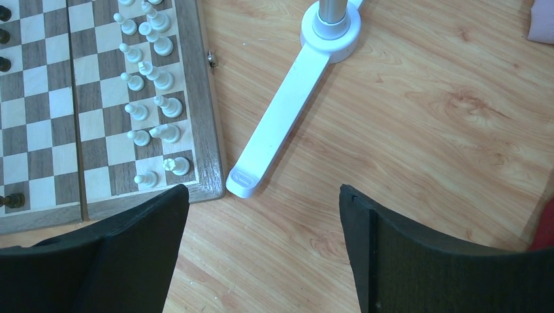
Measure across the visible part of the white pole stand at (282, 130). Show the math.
Actual span ≈ 17.5 cm
Edge pixels: (252, 195), (333, 24)
Span in pixels = √((333 − 252)² + (195 − 24)²) = 189 px
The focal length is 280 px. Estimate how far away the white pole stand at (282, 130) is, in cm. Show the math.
Depth = focal length × actual span ÷ span in pixels = 280 × 17.5 ÷ 189 = 25.9 cm
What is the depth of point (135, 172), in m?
0.280
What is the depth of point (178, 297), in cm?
28.8
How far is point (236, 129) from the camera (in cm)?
29.9
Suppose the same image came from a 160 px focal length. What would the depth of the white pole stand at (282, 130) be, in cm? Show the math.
Depth = focal length × actual span ÷ span in pixels = 160 × 17.5 ÷ 189 = 14.8 cm
